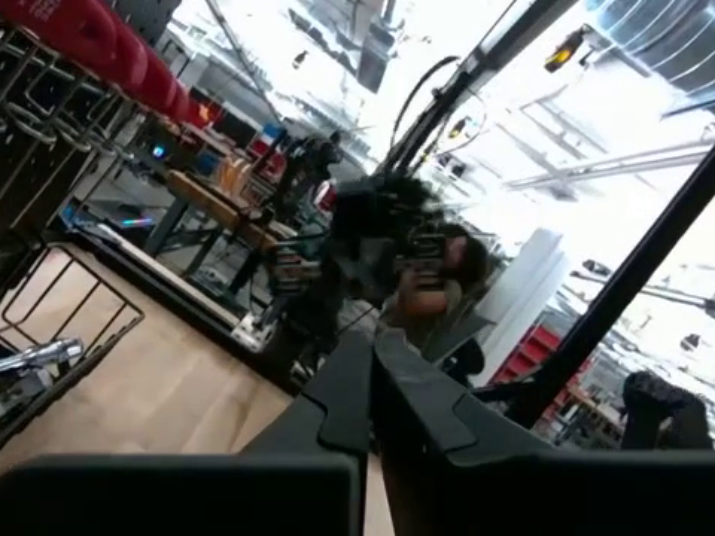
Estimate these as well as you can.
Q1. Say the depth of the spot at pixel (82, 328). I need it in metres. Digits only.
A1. 0.513

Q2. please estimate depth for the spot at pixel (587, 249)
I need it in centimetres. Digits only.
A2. 488.2

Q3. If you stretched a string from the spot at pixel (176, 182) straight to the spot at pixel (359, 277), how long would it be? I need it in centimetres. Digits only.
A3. 180.5

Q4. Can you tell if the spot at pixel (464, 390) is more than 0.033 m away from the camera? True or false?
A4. True.

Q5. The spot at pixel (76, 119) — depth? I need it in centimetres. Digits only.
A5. 31.0

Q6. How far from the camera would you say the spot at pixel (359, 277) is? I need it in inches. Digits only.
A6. 16.6

